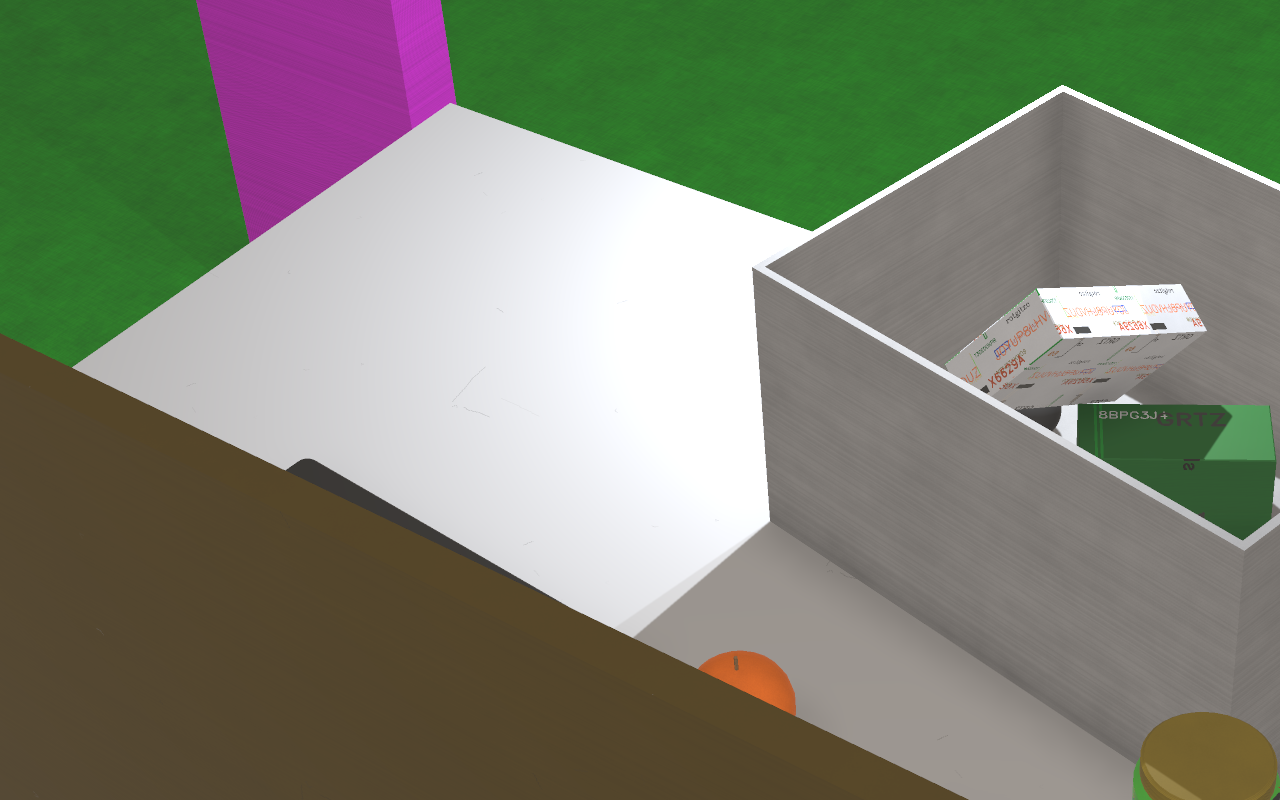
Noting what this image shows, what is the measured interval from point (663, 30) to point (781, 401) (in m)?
2.136

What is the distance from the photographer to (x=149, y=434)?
107.4 centimetres

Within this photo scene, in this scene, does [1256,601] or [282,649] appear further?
[1256,601]

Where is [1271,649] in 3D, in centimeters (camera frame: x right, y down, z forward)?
(36.8, 14.5, 146.0)

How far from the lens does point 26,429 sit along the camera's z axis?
3.717 ft

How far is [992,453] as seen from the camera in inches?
59.99

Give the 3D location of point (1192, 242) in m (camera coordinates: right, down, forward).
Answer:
(0.383, -0.109, 1.739)

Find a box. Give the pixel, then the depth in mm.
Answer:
[1078,344], 1598 mm

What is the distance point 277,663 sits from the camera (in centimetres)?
110.2

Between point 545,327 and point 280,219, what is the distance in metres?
1.211

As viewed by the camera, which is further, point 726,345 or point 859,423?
point 726,345

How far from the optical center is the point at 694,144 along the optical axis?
11.454ft

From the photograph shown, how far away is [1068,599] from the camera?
1534mm

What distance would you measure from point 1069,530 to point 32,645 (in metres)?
0.613

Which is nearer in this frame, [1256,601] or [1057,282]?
[1256,601]

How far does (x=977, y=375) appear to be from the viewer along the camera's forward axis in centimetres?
162.5

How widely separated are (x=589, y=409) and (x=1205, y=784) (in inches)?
26.26

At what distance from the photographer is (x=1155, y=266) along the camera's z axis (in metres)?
1.781
